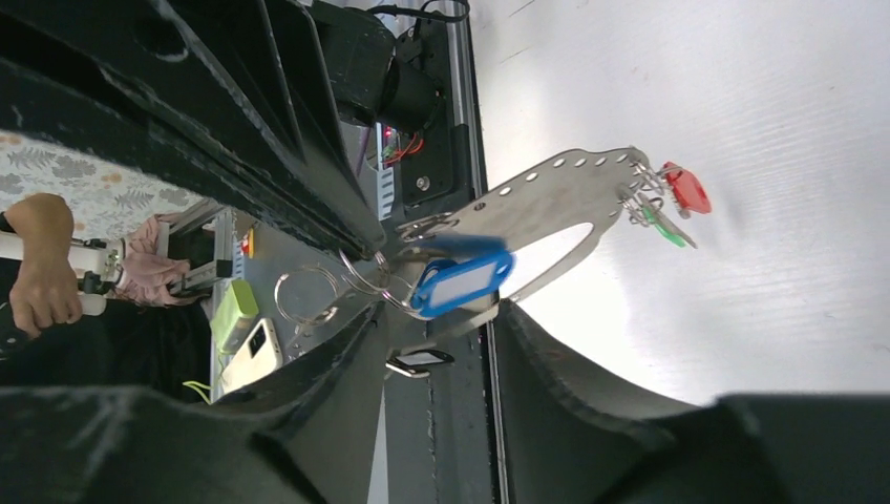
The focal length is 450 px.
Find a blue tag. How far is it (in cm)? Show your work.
Location: (456, 282)
Edge pixels: (411, 299), (512, 255)
Size in pixels = sqrt((512 - 411)^2 + (299 - 255)^2) = 110 px
True size: about 4.2 cm
Distance from the camera = focal length * true size / size in pixels = 450 * 4.2 / 110 = 17.2 cm
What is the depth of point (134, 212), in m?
2.135
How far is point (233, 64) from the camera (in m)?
0.120
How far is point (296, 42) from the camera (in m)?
0.141
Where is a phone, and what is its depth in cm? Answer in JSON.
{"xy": [257, 359], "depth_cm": 63.3}
